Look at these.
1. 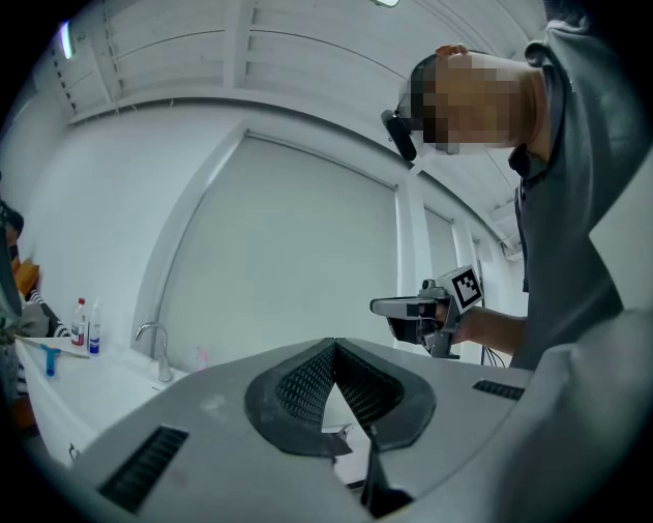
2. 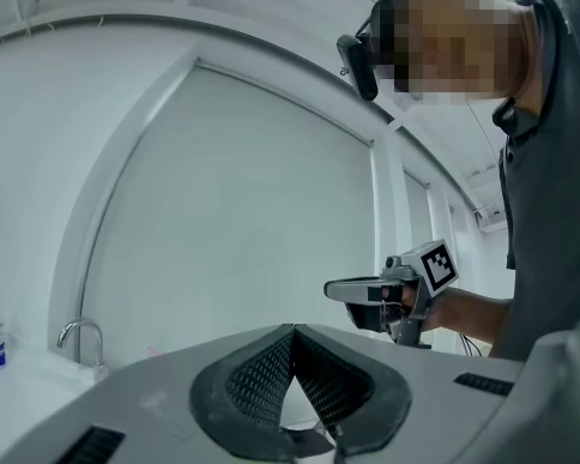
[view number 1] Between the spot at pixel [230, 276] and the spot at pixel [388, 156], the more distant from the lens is the spot at pixel [388, 156].
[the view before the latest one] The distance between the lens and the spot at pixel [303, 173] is 1137 mm.
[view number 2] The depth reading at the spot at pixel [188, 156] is 776 mm.
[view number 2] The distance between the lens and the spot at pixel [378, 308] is 255 mm.
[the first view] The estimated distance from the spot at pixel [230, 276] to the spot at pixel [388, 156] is 1640 mm.
